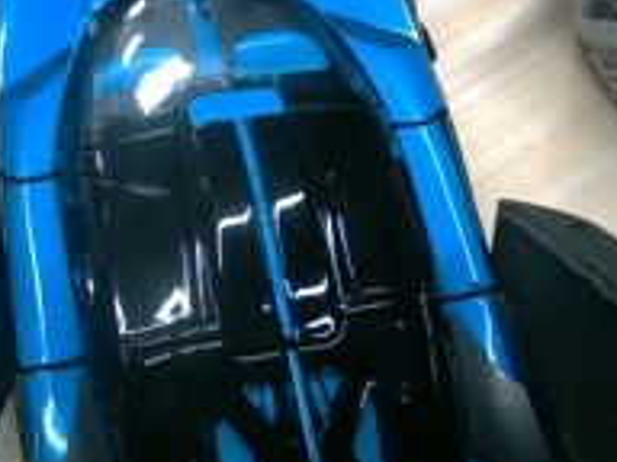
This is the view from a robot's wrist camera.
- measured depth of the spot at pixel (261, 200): 78 millimeters.
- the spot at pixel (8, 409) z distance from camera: 88 millimeters.
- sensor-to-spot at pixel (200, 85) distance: 82 millimeters.
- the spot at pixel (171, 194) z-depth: 78 millimeters.
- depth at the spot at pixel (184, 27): 85 millimeters.
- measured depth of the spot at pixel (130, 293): 75 millimeters.
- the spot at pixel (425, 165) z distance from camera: 87 millimeters.
